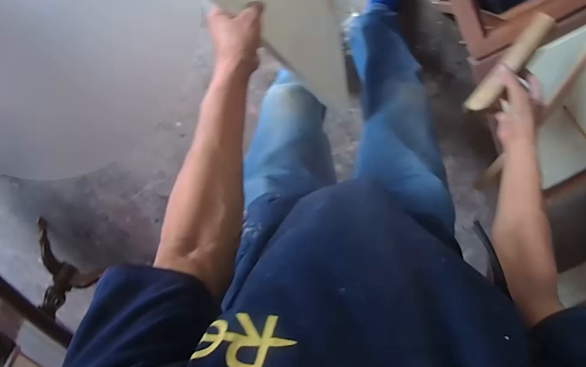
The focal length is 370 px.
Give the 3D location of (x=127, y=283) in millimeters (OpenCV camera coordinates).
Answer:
(-139, 90, 285)

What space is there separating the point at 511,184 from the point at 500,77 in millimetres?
186

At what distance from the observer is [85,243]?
2.035m

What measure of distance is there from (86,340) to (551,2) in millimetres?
846

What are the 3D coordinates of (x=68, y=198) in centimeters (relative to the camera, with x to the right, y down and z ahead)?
(-123.5, 13.4, 178.8)

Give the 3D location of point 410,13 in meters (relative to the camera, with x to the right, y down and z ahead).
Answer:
(0.365, -0.510, 1.004)

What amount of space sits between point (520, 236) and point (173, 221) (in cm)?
40.1

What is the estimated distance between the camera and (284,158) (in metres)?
0.616

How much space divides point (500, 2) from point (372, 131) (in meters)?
0.367

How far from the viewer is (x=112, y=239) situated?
195.4 cm

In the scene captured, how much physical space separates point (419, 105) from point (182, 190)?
0.472 meters

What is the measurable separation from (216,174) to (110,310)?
198 millimetres

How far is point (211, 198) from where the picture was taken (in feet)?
1.301

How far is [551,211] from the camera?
88.5cm

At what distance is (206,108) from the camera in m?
0.420

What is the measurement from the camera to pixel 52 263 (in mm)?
1812

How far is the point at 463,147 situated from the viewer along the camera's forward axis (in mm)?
1244

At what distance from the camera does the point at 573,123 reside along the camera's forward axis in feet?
2.282
